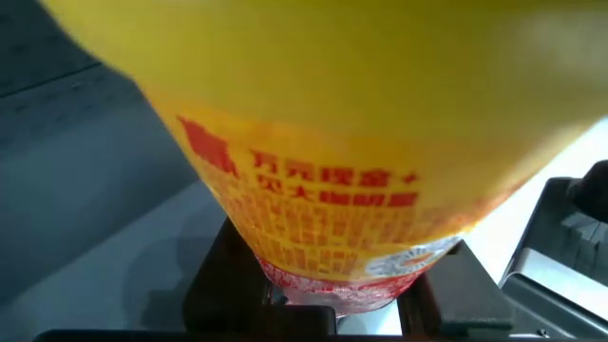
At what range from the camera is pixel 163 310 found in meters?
0.22

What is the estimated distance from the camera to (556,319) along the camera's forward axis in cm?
31.9

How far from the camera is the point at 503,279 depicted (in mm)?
345

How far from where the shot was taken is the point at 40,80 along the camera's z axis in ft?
0.93

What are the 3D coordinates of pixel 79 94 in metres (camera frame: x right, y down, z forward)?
(-0.226, -0.081, 0.310)

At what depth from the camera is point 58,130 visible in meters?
0.31

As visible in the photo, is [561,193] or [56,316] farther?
[561,193]

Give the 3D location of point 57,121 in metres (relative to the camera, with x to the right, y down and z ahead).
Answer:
(-0.243, -0.054, 0.305)

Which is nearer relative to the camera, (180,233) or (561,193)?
(180,233)

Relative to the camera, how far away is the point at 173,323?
21.6 cm

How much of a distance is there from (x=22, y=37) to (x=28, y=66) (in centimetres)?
2.5

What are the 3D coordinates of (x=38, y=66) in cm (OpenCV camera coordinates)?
(-23.9, -9.9, 27.8)

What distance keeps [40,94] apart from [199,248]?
213mm

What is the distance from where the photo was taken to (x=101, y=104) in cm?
32.9

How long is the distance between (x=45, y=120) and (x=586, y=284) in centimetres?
57.4

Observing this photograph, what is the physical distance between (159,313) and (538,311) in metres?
0.37

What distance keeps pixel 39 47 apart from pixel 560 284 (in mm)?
557

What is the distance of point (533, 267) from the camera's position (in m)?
0.34

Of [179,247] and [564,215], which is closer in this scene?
[179,247]

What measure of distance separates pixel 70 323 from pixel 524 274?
0.42m

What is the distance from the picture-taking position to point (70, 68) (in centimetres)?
29.6
